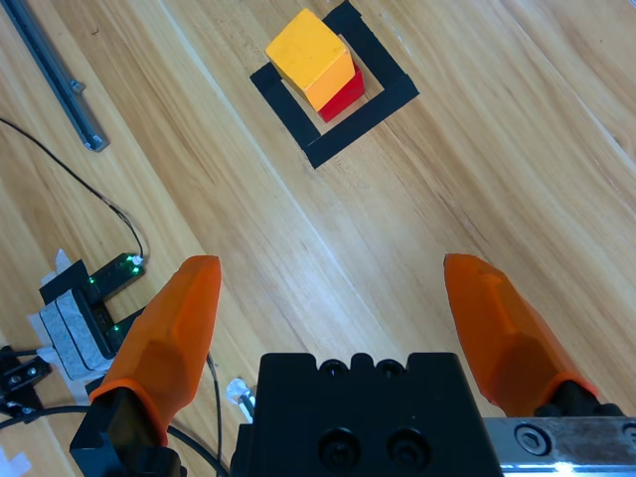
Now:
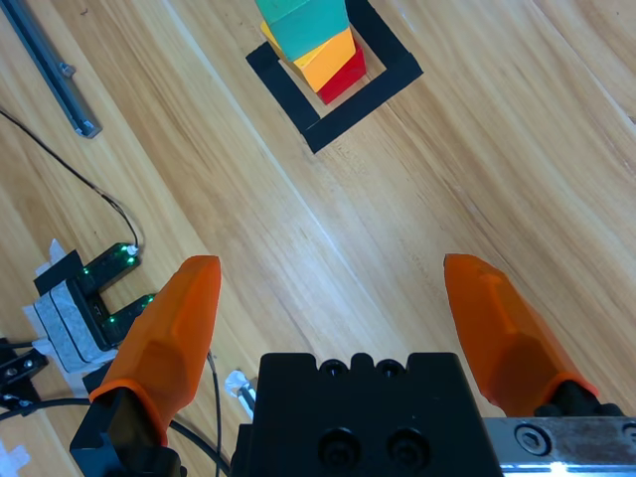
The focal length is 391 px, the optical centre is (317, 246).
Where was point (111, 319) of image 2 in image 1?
[115, 328]
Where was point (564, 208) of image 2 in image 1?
[554, 222]
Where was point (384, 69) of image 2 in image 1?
[381, 89]
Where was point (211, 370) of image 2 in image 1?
[212, 378]
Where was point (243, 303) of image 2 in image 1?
[245, 313]
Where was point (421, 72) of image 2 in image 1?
[417, 92]
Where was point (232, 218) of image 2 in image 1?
[234, 230]
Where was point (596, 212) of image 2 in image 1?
[584, 226]
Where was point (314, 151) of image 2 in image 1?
[315, 166]
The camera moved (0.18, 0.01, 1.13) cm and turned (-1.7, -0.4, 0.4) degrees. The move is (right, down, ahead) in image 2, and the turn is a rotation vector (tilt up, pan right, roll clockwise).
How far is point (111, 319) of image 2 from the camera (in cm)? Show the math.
Match in image 1: (115, 328)
Lens distortion: small
With the camera's turn undone = (115, 328) rotated by (1.7, 0.4, -0.4) degrees = (120, 317)
Parallax in x = 120 - 111 = 9 px, too small to triangulate
Depth by eye ≈ 33.1 cm
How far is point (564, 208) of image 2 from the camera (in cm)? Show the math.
Match in image 1: (554, 222)
Lens distortion: small
With the camera's turn undone = (554, 222) rotated by (1.7, 0.4, -0.4) degrees = (558, 209)
Parallax in x = 558 - 564 = -6 px, too small to triangulate
Depth by eye ≈ 27.1 cm
